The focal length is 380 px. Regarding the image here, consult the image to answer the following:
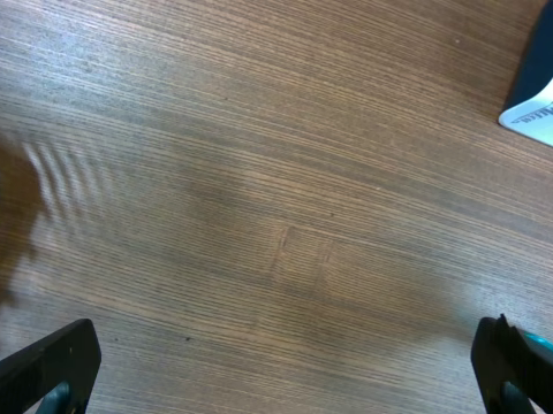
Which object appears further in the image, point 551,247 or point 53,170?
point 551,247

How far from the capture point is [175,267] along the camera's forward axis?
27.9 centimetres

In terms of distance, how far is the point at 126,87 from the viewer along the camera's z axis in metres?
0.268

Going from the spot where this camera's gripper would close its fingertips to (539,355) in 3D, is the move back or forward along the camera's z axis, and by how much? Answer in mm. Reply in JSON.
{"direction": "back", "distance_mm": 25}

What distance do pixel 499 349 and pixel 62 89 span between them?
294 mm

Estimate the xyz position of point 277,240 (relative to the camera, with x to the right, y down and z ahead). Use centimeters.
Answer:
(0.1, 2.6, 28.5)

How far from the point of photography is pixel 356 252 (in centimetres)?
29.2

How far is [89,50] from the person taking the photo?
26.4 cm

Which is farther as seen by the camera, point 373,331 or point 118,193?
point 373,331

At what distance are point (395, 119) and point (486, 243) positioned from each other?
0.421 feet

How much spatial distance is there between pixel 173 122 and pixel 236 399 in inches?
8.52

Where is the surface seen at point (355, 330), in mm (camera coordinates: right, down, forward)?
(63, 99, 295)

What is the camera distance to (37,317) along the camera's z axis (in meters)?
0.271

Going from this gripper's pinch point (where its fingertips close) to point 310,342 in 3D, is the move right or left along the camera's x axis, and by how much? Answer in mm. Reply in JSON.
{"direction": "right", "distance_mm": 25}

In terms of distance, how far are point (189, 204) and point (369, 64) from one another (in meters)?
0.172

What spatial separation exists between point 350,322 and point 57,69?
0.936 feet

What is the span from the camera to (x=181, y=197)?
27.6 cm

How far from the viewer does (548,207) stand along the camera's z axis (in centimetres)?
30.6

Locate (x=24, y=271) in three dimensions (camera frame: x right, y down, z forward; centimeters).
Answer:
(-17.9, 4.6, 26.9)

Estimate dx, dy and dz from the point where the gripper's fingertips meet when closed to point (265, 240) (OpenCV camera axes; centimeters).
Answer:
(-1.0, -0.8, 18.9)

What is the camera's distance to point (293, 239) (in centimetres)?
28.6

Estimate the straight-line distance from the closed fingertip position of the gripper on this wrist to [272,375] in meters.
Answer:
0.219

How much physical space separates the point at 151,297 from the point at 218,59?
0.182 meters

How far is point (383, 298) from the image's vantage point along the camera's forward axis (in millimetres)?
296

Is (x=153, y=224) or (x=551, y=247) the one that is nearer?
(x=153, y=224)
